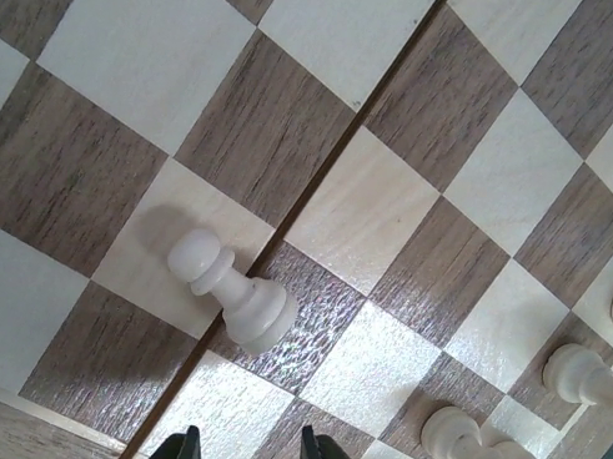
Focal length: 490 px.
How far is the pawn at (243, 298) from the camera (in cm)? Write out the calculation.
Actual size: about 3.1 cm
Edges: (182, 238), (282, 337)
Size in the image = sqrt((282 - 182)^2 + (337 - 238)^2) = 141 px
Depth = focal length * actual size / size in the image = 490 * 3.1 / 141 = 10.8 cm
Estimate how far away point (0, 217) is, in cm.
9.5
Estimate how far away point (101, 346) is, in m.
0.108
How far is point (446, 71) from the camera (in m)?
0.109
